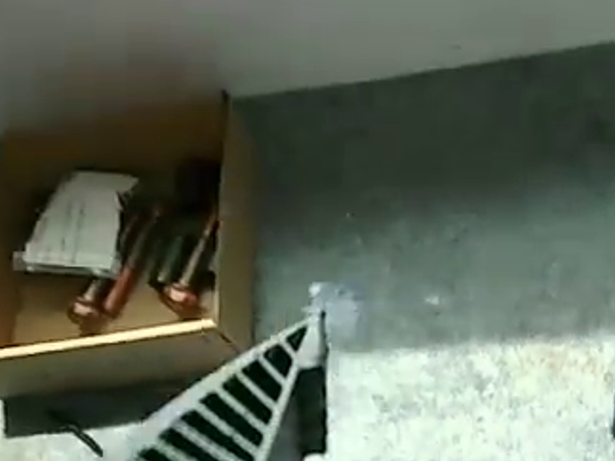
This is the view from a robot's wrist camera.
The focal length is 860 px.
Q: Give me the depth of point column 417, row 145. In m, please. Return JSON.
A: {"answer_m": 0.513}
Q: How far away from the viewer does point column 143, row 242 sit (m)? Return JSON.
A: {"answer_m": 0.515}
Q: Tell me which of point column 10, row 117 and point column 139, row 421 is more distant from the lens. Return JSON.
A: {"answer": "point column 10, row 117"}
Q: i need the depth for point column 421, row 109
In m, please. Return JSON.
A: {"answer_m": 0.528}
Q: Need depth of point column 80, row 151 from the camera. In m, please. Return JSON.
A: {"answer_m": 0.547}
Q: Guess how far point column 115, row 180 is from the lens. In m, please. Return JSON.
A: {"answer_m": 0.539}
